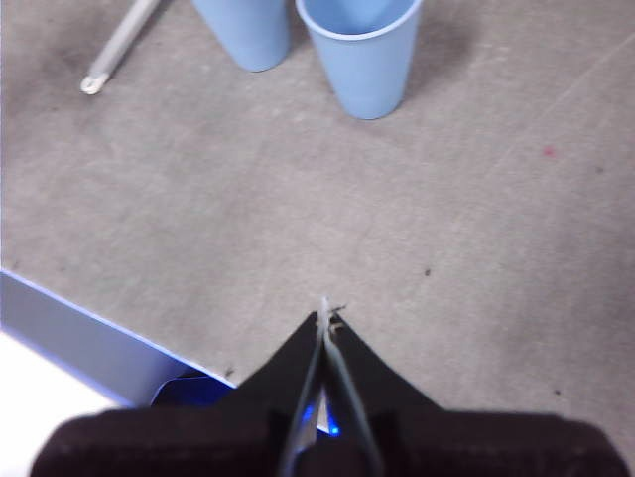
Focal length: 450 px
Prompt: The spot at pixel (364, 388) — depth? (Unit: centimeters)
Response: Around 8.7 cm.

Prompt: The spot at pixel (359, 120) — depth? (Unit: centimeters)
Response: Around 37.9 cm.

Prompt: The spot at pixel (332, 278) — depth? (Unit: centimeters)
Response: Around 33.9 cm.

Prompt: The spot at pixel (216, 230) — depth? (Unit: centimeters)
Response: Around 36.9 cm.

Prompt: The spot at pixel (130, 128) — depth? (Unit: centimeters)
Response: Around 41.6 cm.

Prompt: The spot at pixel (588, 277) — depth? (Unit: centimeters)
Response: Around 31.0 cm.

